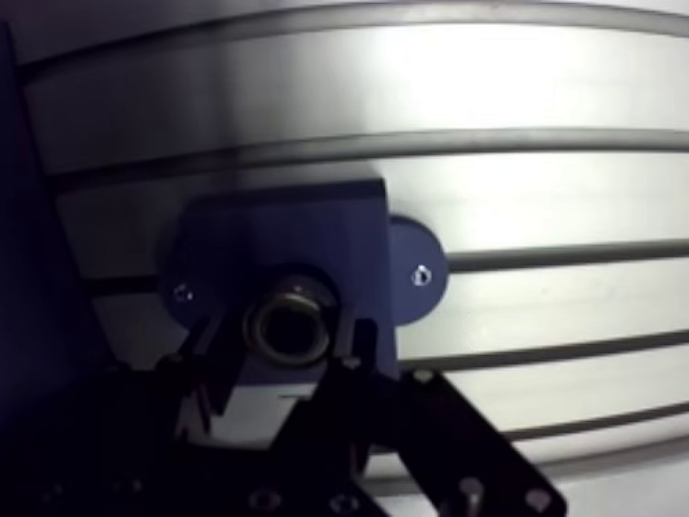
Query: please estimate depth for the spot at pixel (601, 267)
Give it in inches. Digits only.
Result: 8.3
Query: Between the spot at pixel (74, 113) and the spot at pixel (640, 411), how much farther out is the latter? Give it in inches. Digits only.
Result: 2.1
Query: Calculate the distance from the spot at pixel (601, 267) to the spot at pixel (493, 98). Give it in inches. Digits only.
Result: 3.5
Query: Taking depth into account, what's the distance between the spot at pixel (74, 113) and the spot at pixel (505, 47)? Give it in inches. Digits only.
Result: 6.7
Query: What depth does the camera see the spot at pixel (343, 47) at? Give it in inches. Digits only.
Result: 7.1
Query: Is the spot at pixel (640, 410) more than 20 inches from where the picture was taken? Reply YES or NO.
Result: NO
